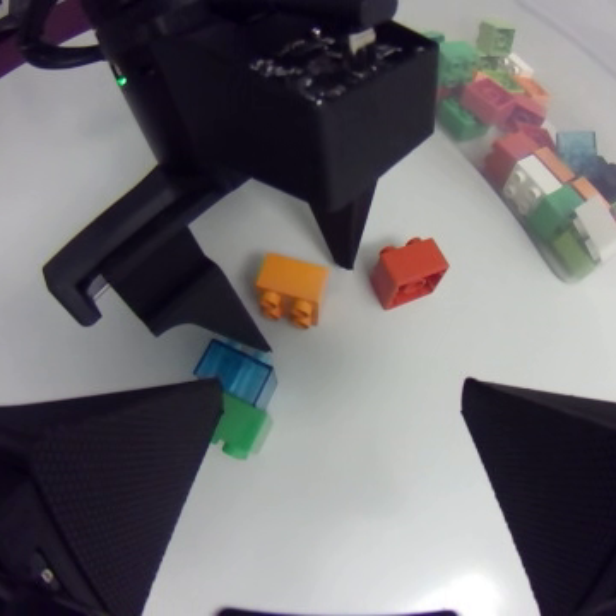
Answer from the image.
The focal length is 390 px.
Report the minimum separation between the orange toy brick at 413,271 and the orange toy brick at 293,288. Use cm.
3
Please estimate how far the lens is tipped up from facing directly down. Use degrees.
23
